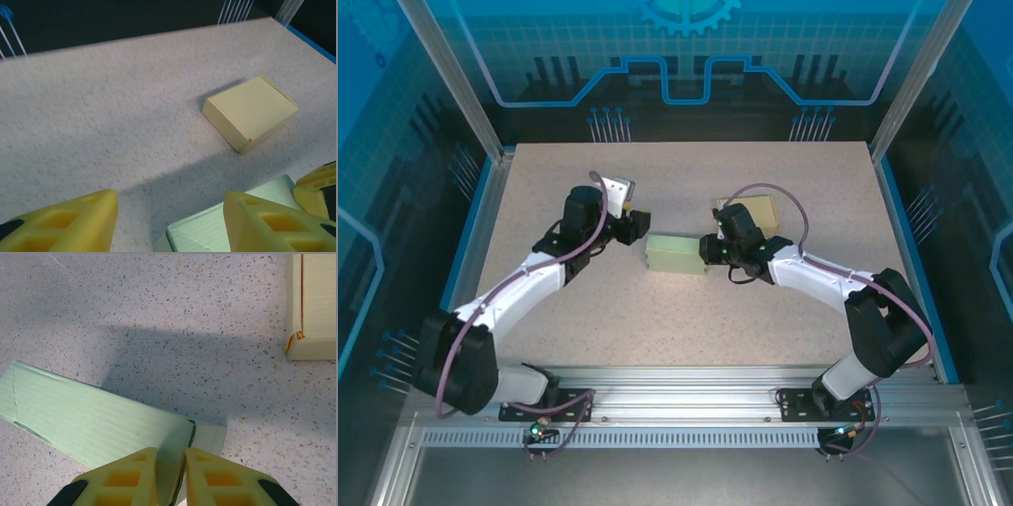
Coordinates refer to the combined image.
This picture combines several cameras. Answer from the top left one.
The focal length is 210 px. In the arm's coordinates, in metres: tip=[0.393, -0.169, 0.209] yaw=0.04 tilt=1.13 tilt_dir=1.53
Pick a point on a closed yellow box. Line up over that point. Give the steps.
Closed yellow box: pixel (251, 111)
Where the gripper would land: (143, 250)
Error right in the image ≈ 0.167 m
Error up in the image ≈ 0.211 m
Image right, in the arm's axes = (cos(yaw), sin(yaw)) = (cos(0.04), sin(0.04)) = (0.999, 0.040)
Image up, in the arm's axes = (-sin(yaw), cos(yaw)) = (-0.040, 0.999)
Move = error right · image right + error up · image up = 0.167 · (0.999, 0.040) + 0.211 · (-0.040, 0.999) = (0.158, 0.217) m
New position = tip + move = (0.393, -0.169) + (0.158, 0.217) = (0.551, 0.048) m
Length of the move = √(0.158² + 0.217²) = 0.268 m
Lined up to begin with (within 0.02 m)? 0.268 ≥ 0.02, so no
